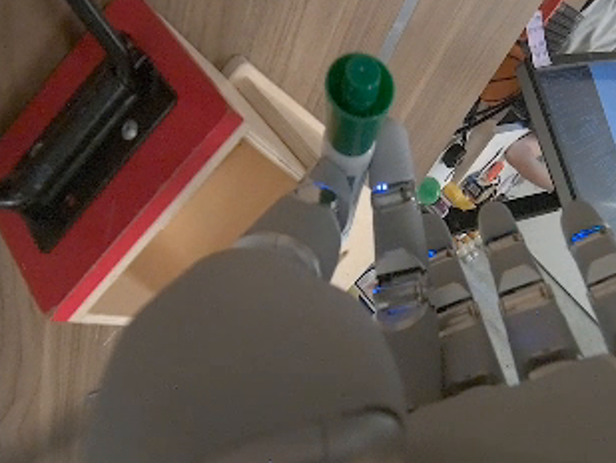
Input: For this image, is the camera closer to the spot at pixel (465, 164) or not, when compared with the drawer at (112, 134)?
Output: Nope
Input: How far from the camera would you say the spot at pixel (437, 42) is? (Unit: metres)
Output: About 0.435 metres from the camera.
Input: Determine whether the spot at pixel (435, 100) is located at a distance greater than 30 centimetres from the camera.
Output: Yep
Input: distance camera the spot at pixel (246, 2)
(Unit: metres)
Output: 0.273 metres from the camera.
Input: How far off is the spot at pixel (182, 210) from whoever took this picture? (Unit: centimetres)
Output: About 33.4 centimetres from the camera.
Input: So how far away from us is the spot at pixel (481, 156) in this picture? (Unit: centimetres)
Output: The camera is 136.7 centimetres from the spot at pixel (481, 156).
